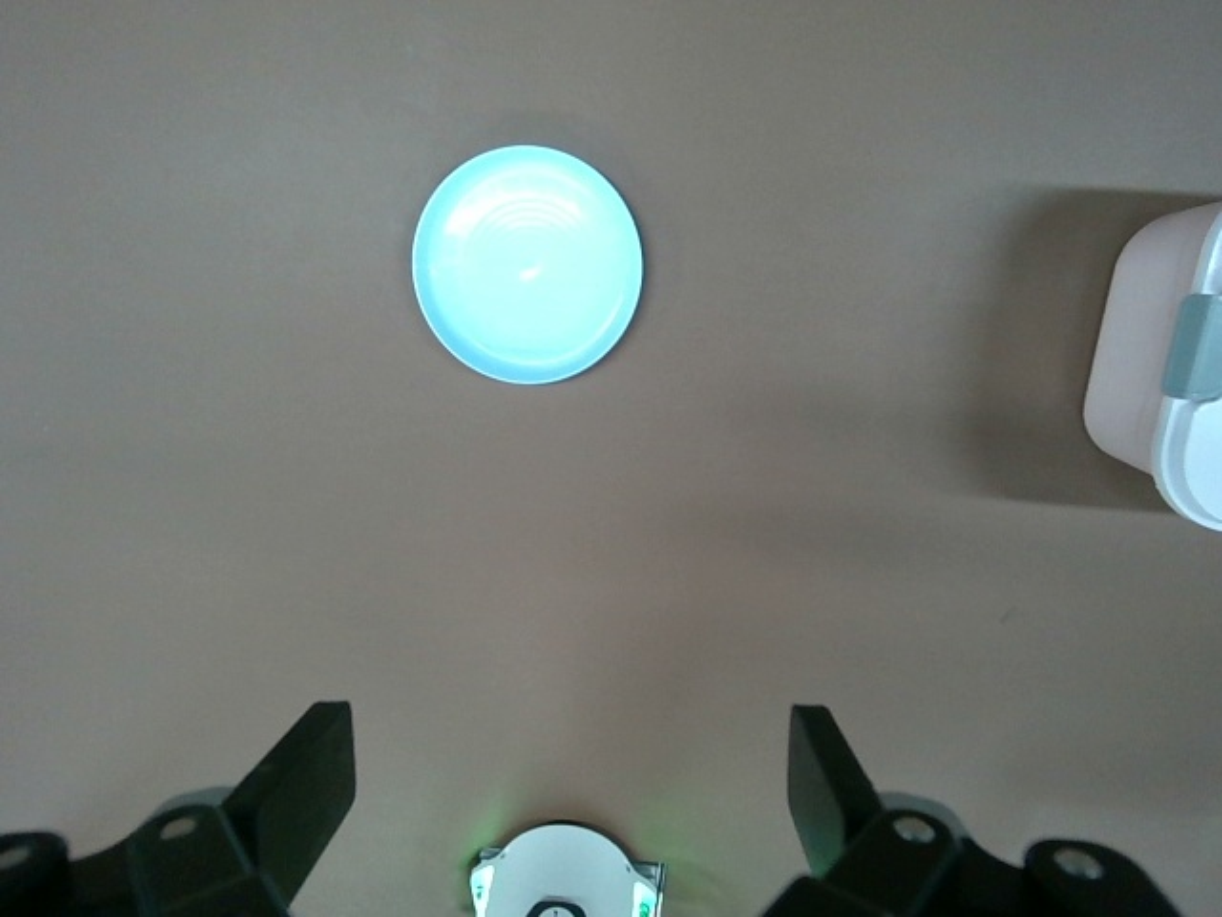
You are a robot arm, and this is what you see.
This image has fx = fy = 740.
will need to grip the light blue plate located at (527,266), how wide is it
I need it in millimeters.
185 millimeters
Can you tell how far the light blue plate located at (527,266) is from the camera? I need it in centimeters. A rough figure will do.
60 centimeters
